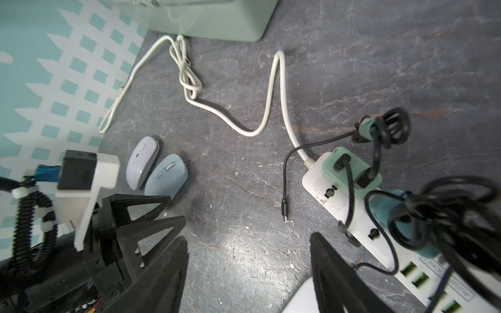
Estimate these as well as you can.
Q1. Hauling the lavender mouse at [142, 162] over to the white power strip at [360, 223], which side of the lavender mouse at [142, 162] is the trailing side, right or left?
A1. left

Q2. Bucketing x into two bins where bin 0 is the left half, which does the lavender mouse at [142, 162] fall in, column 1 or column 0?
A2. column 0

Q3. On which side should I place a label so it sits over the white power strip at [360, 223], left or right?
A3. right

